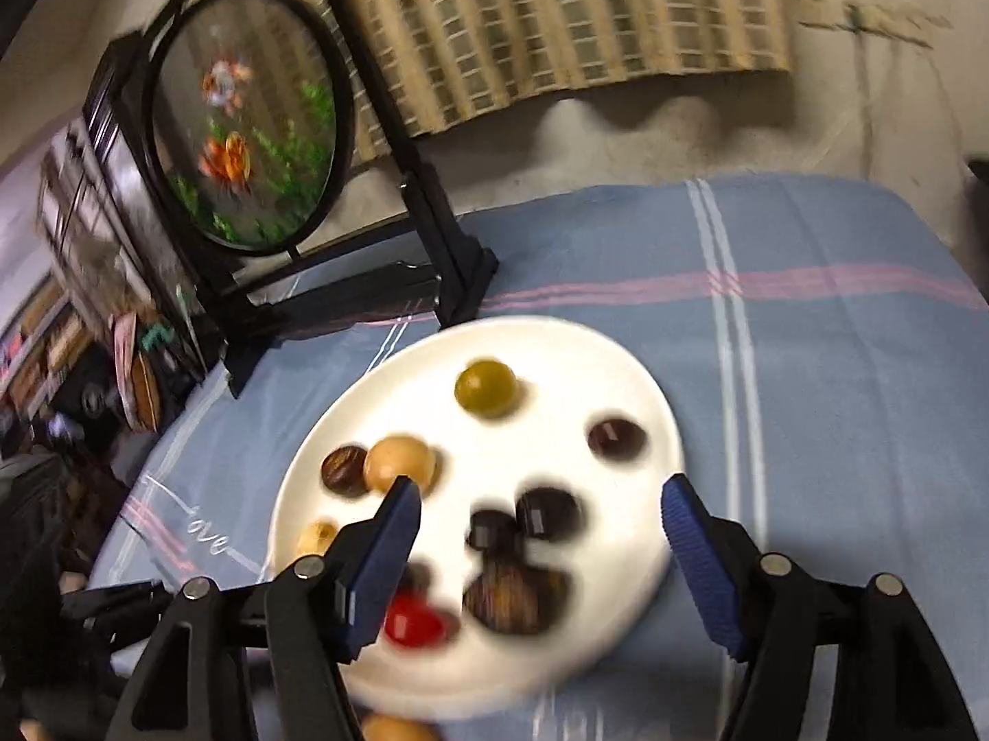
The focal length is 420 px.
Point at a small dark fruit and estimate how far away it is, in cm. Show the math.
Pixel: (616, 438)
Edge pixels: (591, 426), (642, 452)
Size in the image = √((642 - 591)² + (452 - 426)²) = 57 px
True size ≈ 3.0 cm
Distance = focal length × true size / size in the image = 420 × 3.0 / 57 = 22.1 cm
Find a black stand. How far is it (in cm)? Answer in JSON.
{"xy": [248, 125], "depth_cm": 26.5}
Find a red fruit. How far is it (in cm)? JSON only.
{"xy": [412, 622], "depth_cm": 16.2}
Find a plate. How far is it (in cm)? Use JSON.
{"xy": [618, 365], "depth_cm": 24.2}
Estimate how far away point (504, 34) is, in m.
0.626
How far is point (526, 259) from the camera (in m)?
0.405
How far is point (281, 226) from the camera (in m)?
0.346
